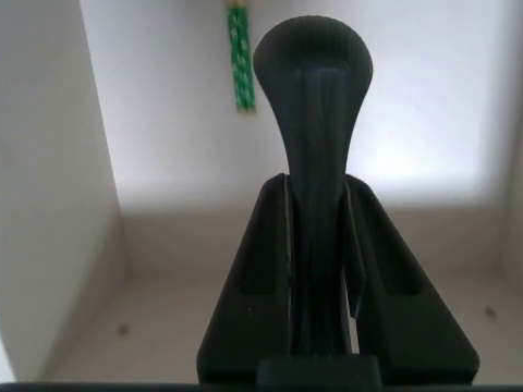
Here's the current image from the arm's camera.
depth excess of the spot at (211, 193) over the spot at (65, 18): 2.6 inches.
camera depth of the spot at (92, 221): 11.1 inches.
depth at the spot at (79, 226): 10.5 inches.
